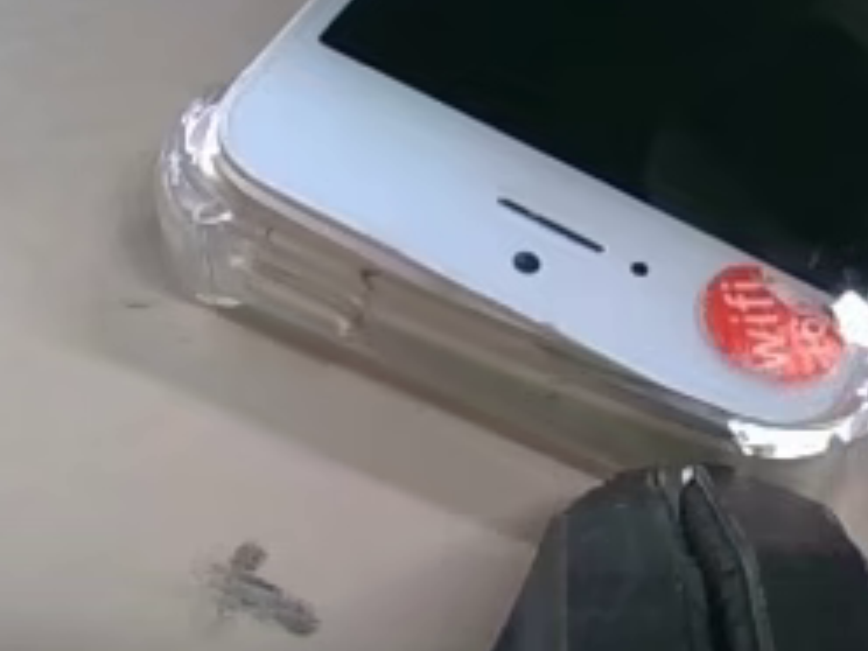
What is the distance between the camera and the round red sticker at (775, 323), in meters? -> 0.107 m, roughly.
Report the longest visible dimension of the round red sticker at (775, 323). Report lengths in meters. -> Approximately 0.012 m.
